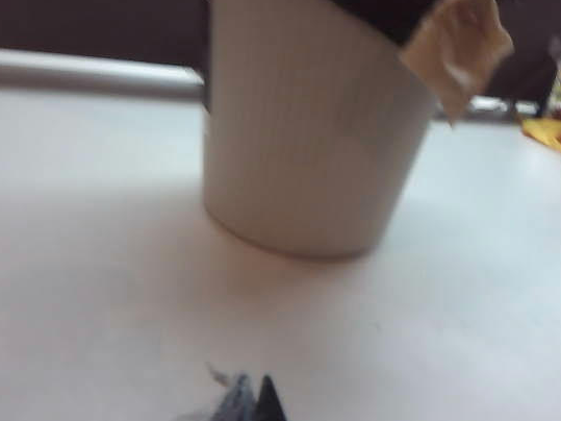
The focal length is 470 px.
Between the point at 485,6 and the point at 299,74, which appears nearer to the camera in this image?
the point at 485,6

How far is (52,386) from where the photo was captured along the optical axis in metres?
0.270

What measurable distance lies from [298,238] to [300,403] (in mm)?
146

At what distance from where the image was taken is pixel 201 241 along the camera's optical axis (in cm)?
41.0

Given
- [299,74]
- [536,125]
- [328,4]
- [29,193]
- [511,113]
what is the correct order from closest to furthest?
[328,4], [299,74], [29,193], [536,125], [511,113]

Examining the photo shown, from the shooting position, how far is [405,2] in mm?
295

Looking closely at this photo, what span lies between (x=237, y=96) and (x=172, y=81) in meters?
0.469

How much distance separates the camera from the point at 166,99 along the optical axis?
2.296 feet

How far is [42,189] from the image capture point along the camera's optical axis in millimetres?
438

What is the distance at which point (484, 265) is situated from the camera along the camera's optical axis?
0.456m

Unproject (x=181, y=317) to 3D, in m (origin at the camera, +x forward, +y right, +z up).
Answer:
(0.330, -0.068, -0.073)

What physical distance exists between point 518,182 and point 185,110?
484 millimetres

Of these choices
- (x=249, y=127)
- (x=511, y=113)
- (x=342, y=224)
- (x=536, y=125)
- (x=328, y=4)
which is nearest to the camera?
(x=328, y=4)

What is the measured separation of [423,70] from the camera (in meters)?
0.252

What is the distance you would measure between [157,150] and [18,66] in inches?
12.61

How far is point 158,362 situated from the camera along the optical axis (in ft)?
0.967

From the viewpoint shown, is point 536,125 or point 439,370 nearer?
point 439,370

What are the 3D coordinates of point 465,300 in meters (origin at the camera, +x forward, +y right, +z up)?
(0.401, 0.159, -0.077)

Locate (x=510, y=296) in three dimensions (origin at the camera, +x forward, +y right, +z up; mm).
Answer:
(417, 206, -77)

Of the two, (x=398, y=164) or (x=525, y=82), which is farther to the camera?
(x=525, y=82)

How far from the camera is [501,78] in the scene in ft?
3.228

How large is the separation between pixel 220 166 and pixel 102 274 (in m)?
0.122

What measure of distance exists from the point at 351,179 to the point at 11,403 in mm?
258
